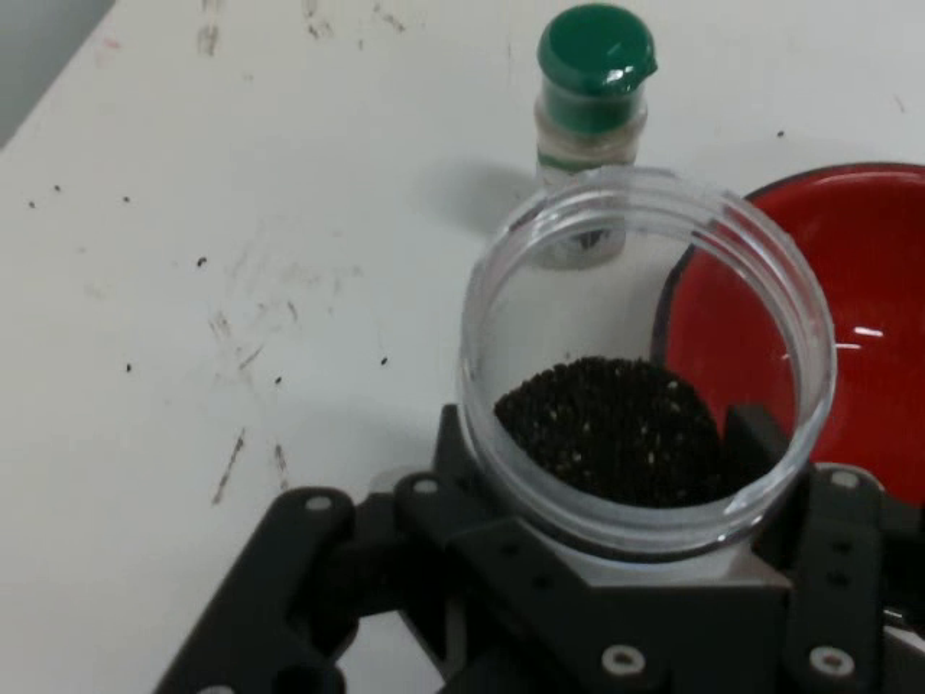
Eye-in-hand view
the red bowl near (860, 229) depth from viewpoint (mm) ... 305
